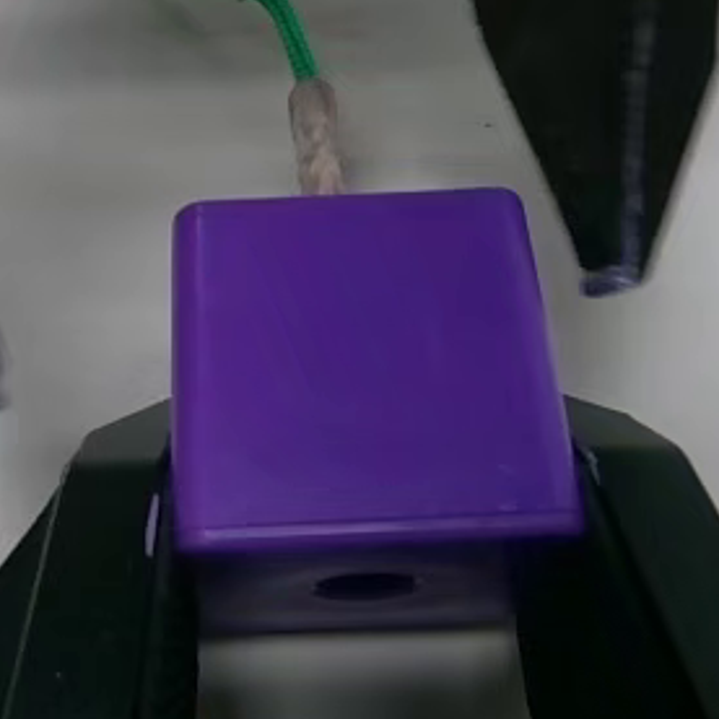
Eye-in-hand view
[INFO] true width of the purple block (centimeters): 2.7
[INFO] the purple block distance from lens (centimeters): 7.1
